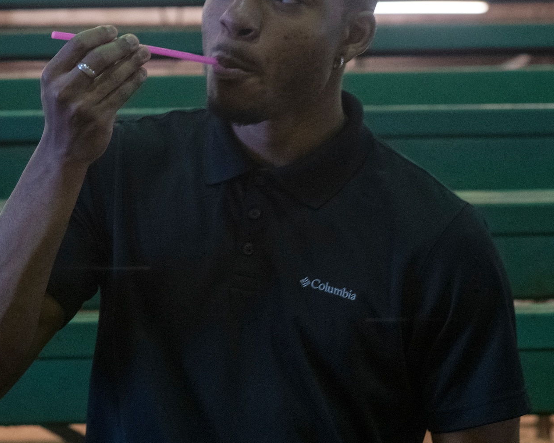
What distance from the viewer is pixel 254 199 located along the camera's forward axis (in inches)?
44.3

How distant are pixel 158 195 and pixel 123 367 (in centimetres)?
24

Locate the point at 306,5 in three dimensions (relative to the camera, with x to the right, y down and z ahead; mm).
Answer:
(42, -304, 1153)

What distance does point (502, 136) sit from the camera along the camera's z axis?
212 centimetres

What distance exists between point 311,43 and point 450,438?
57 cm

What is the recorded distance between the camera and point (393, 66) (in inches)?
412

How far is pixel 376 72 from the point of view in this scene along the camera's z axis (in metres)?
2.18

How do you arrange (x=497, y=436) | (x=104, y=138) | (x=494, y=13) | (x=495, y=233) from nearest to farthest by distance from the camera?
(x=104, y=138) → (x=497, y=436) → (x=495, y=233) → (x=494, y=13)

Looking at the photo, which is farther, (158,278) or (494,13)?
(494,13)

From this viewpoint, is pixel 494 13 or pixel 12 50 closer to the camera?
pixel 12 50

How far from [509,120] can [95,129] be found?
145 centimetres

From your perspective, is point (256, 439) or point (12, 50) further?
point (12, 50)

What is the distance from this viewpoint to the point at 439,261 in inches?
43.0

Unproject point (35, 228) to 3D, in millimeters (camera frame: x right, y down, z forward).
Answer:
(-275, 8, 927)

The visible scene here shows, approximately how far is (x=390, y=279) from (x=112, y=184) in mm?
397

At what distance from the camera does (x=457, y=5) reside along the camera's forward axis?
23.0 ft

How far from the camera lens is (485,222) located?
3.81ft

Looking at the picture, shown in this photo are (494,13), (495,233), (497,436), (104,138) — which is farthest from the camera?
(494,13)

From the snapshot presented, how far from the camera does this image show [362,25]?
128cm

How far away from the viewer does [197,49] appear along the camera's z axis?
216 cm

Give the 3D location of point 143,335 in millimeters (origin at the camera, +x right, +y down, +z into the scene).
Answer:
(-174, 148, 1066)

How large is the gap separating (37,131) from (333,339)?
123 centimetres

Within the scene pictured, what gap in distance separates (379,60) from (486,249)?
9760 millimetres
